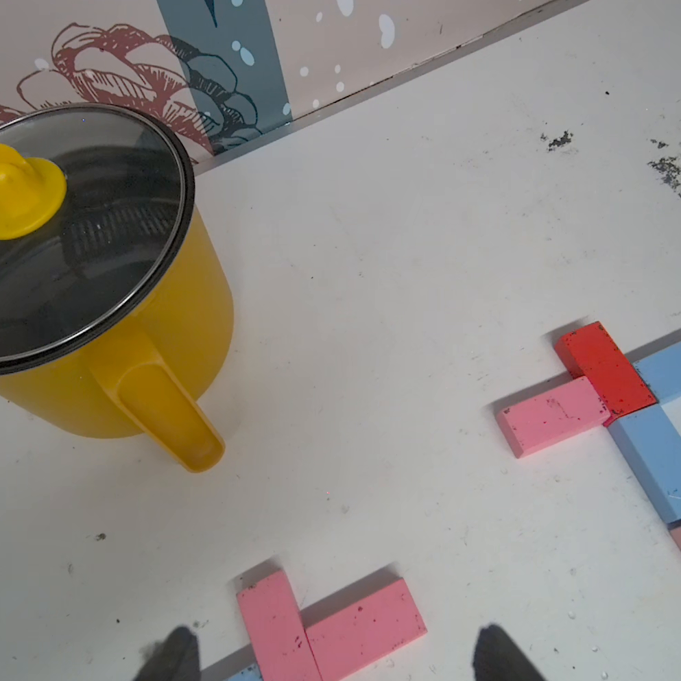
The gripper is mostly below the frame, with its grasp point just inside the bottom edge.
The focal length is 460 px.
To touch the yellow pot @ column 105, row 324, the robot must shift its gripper 10.4cm to the left, 1.5cm up and 13.9cm forward.
